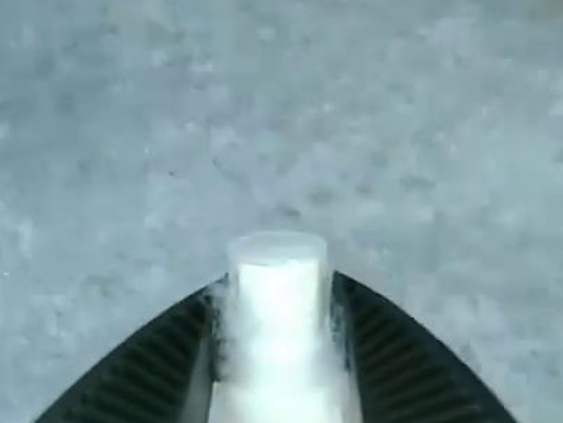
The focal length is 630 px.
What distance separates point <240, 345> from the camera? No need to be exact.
5 in
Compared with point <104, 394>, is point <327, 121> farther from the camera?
Yes
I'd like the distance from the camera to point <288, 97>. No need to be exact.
7 in
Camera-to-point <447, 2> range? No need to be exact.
7 in
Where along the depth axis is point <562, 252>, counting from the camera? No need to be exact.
8 in
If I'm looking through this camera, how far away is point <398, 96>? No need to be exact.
7 in
